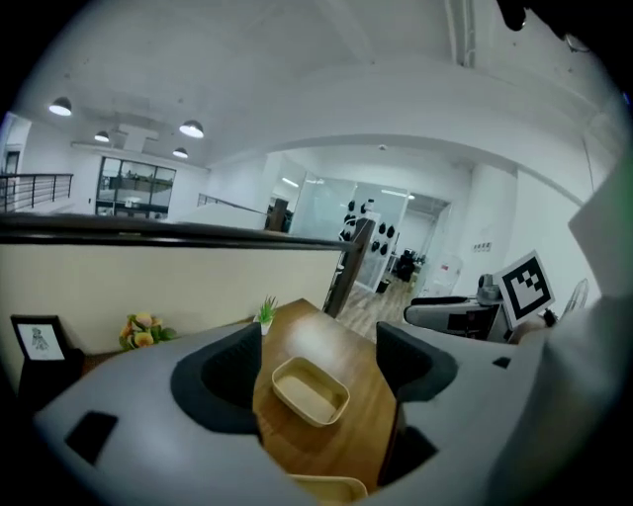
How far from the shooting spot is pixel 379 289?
3.290 meters

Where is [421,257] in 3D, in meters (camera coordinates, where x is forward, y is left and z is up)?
(4.681, -3.615, -0.203)

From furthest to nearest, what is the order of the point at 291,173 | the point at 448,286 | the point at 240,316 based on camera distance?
1. the point at 291,173
2. the point at 448,286
3. the point at 240,316

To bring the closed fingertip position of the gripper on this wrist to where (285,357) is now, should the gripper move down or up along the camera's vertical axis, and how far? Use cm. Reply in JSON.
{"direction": "down", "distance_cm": 24.3}

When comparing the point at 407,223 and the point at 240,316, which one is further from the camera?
the point at 407,223

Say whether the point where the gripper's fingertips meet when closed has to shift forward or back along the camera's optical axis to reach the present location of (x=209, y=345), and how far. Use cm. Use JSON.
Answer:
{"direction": "back", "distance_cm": 6.1}

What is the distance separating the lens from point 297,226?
13.483 ft

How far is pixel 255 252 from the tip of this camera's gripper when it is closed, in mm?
365

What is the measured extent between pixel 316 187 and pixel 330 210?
92.6 cm

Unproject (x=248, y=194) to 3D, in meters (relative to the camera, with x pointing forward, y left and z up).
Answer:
(3.041, 1.576, 1.290)

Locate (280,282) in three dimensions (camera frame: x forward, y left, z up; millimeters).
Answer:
(545, 146, -115)

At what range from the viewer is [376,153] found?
303.2 centimetres

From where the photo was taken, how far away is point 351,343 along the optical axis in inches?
19.32

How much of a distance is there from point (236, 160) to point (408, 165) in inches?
165.95

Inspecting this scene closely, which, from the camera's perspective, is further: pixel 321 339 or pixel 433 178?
pixel 433 178

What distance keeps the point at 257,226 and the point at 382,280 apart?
287.5 cm

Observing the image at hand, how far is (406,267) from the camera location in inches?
198.23

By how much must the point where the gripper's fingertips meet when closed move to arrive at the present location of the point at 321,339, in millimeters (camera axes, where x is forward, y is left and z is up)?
(365, -1, -252)

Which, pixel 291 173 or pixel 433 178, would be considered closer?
pixel 433 178

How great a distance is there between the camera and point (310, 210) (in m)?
4.140

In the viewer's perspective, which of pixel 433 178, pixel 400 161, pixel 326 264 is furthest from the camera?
pixel 400 161

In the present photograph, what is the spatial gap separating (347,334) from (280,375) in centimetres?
31.4

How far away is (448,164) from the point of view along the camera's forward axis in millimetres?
2225

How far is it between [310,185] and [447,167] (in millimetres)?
3351

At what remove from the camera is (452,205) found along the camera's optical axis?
89.31 inches

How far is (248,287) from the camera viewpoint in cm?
43.3

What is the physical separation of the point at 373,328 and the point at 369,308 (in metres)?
0.557
